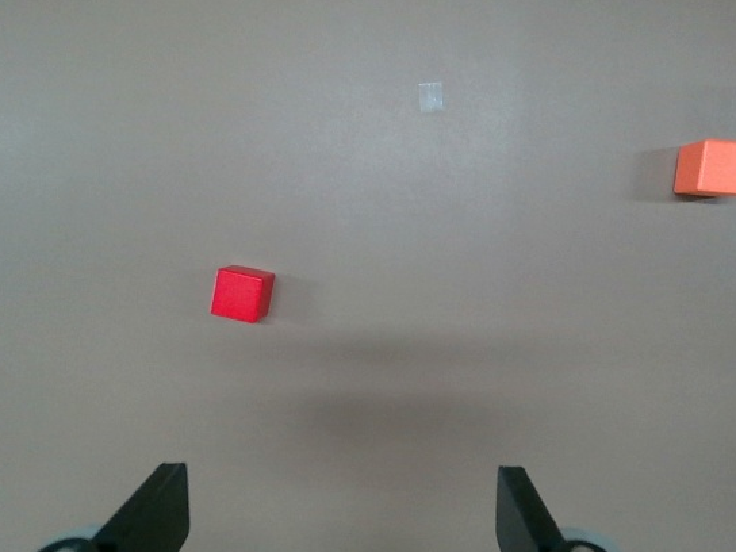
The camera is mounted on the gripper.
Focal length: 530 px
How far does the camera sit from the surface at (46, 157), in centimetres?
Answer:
I'd say 58.7 cm.
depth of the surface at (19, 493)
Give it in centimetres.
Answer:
About 63.0 cm from the camera.
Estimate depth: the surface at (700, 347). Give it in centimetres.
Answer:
Maybe 55.6 cm.
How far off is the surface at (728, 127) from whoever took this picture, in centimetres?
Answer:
It's roughly 53.1 cm from the lens.
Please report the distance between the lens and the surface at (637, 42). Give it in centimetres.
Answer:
About 53.0 cm from the camera.
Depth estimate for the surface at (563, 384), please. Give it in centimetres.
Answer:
Around 57.0 cm.
